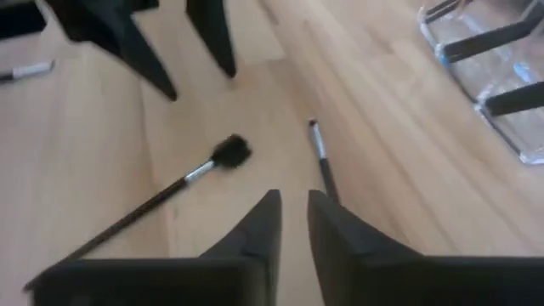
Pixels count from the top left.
Which side of the fluffy-tipped brush at x=223, y=156 do I put my fingers on to slide it closer to the gripper, right or left, in the camera view?
1. left
2. right
1. left
On a mirror-reversed display of this view, which side of the fluffy-tipped brush at x=223, y=156 would the thin brush at x=320, y=159 show up on, left or right?
1. right
2. left
2. left
